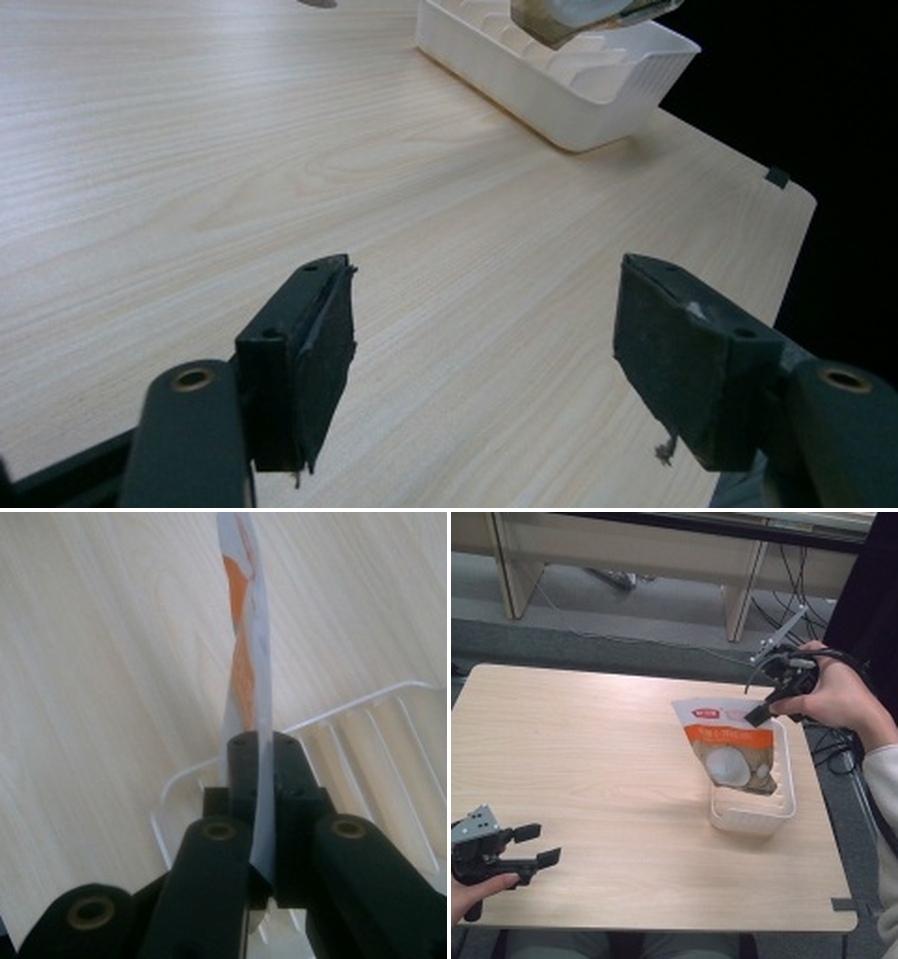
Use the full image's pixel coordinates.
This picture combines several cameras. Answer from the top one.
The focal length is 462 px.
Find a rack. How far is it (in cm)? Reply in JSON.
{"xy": [572, 96], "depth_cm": 34.7}
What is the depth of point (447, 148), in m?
0.339
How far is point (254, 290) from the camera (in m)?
0.204
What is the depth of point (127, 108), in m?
0.270
